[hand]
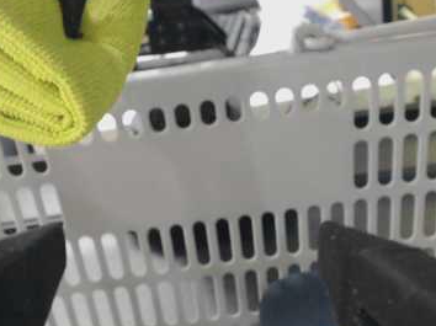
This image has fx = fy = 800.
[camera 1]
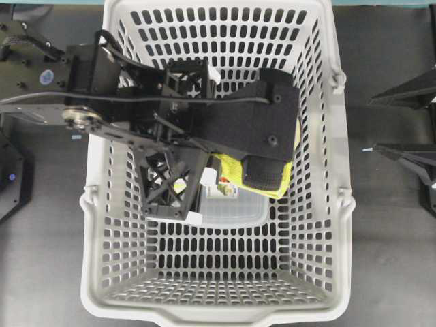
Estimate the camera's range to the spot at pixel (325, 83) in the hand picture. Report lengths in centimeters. About 38.9 cm
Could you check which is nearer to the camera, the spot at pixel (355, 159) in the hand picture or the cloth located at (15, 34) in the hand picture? The cloth located at (15, 34) in the hand picture
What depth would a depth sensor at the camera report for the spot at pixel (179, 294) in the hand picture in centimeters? About 42.7 cm
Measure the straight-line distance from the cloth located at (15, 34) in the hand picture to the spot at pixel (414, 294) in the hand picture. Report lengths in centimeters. About 14.2 cm
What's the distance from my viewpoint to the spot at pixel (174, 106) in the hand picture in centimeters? About 38.8 cm
